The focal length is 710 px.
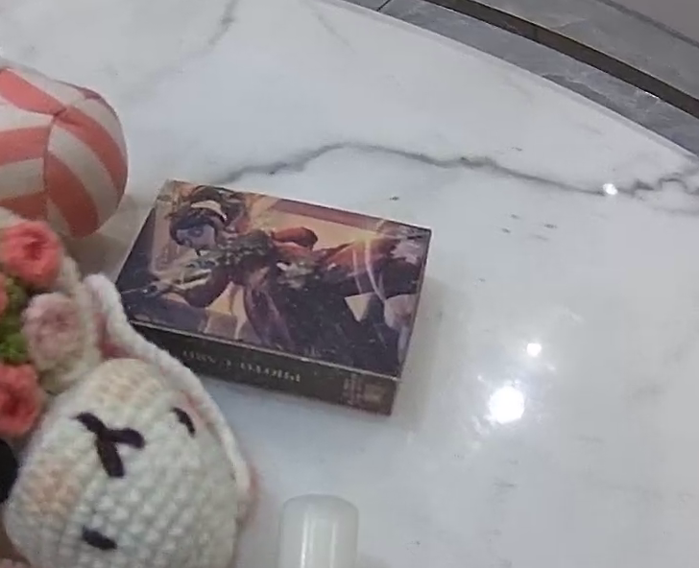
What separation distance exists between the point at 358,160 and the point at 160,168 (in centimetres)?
7.6

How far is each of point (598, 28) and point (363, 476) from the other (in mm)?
1140

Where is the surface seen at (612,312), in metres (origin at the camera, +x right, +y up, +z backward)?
(0.093, -0.007, -0.243)

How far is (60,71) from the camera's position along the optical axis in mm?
311

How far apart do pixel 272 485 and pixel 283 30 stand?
0.23m

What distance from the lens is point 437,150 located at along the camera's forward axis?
0.937 ft

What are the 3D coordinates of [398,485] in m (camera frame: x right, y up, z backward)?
(0.014, -0.057, -0.199)

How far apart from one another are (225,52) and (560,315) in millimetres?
192

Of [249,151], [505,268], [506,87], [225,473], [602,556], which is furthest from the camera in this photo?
[506,87]

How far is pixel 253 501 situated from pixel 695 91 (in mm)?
1114

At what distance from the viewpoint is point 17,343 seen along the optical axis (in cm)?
14.3

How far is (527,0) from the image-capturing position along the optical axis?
3.802 feet

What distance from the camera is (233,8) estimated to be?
0.34 meters

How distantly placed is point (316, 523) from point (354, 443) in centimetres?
5.9

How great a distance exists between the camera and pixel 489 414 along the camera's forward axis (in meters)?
0.21

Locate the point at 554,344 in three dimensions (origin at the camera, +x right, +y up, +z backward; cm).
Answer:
(6.8, -1.9, -23.2)

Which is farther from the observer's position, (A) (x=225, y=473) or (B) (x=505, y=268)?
(B) (x=505, y=268)

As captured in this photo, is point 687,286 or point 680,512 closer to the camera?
point 680,512

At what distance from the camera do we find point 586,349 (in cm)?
23.2

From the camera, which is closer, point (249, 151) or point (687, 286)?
point (687, 286)

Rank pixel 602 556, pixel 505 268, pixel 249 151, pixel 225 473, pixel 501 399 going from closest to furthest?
pixel 225 473, pixel 602 556, pixel 501 399, pixel 505 268, pixel 249 151

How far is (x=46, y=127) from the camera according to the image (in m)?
0.19

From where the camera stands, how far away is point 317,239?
220 millimetres
